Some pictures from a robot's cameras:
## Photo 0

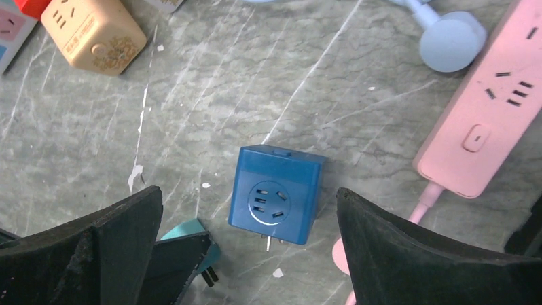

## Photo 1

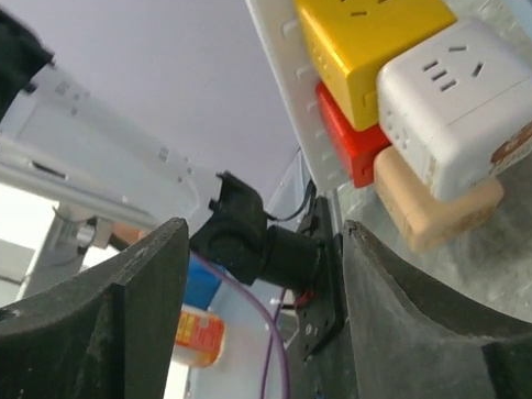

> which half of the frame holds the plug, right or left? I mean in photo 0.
left
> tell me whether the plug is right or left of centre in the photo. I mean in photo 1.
right
